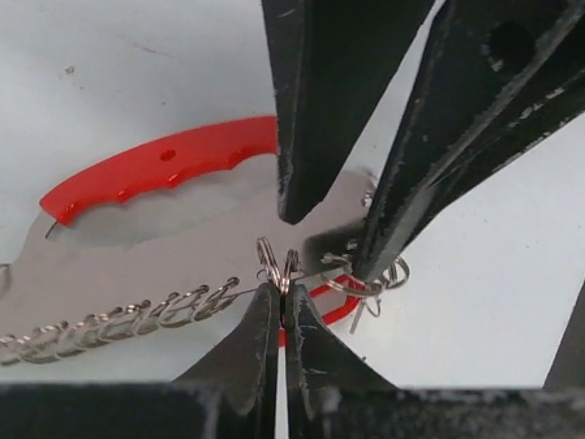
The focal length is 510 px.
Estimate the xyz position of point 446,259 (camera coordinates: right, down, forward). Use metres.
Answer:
(0.066, 0.018, 0.219)

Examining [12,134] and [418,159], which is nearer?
[418,159]

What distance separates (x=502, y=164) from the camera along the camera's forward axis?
137mm

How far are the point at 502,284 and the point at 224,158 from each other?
0.130m

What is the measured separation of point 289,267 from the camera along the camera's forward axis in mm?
159

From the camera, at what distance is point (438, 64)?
90mm

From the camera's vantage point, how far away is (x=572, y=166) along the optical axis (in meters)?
0.234

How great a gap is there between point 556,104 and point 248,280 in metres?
0.101

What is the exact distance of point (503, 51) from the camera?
8.1cm

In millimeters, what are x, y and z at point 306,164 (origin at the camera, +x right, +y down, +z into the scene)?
(4, -14, 134)

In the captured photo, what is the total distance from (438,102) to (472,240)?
0.463ft

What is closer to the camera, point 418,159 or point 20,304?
point 418,159

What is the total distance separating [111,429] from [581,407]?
0.031 m

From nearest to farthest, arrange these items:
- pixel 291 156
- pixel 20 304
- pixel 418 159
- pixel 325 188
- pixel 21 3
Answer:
pixel 418 159 < pixel 291 156 < pixel 325 188 < pixel 20 304 < pixel 21 3

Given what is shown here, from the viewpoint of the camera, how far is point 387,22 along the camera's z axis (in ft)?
0.409

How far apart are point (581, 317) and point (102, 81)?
237 mm

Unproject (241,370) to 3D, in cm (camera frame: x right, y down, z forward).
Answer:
(-0.9, 2.5, 8.5)

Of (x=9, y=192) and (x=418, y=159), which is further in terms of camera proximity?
(x=9, y=192)

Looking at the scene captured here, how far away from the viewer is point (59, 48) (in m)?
0.237

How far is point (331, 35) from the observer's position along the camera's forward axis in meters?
0.110

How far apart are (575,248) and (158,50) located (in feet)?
0.685

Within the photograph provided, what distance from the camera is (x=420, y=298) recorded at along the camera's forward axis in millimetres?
214

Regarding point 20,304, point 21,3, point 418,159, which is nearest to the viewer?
point 418,159
